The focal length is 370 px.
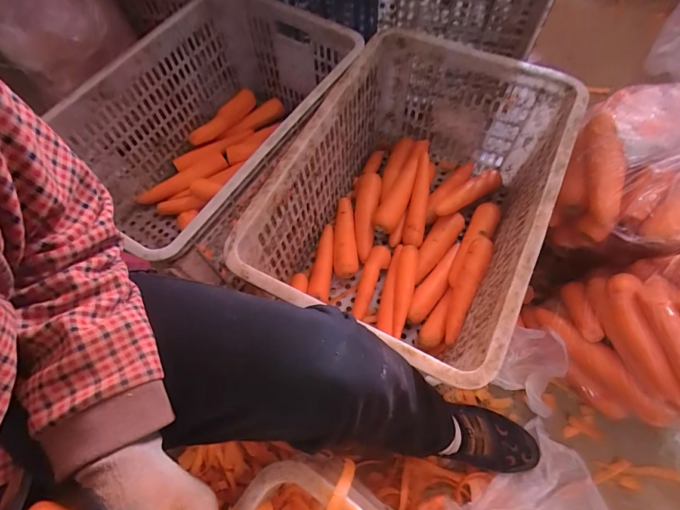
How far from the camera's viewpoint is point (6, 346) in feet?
0.791

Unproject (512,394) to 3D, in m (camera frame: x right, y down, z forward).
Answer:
(0.297, 0.239, 0.634)

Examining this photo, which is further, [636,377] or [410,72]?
[410,72]

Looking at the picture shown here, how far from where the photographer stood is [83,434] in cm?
25.3

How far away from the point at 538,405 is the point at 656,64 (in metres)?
0.834

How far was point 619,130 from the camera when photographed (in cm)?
50.0

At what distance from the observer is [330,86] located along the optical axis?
0.577 metres

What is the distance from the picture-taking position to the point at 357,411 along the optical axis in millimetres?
284

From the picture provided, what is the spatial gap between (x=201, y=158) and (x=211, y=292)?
562 millimetres

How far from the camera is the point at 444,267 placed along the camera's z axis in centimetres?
67.4

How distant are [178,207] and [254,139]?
223mm

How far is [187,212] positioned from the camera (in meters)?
0.736

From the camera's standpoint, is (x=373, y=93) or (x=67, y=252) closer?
(x=67, y=252)

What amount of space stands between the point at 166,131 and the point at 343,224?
0.425 meters

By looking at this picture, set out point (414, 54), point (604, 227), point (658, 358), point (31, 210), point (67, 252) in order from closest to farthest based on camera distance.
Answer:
1. point (31, 210)
2. point (67, 252)
3. point (658, 358)
4. point (604, 227)
5. point (414, 54)

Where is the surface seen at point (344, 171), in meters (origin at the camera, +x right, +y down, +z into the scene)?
(0.009, -0.163, 0.722)

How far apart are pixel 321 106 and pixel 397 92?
0.763 ft

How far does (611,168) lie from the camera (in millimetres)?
507

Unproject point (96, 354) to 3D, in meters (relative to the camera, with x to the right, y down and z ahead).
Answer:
(-0.177, 0.073, 0.268)

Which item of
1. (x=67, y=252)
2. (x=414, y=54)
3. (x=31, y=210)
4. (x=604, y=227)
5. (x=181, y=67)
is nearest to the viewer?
(x=31, y=210)

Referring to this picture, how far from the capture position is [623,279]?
510 millimetres

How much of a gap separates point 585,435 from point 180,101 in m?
0.963

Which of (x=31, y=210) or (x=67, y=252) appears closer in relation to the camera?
(x=31, y=210)
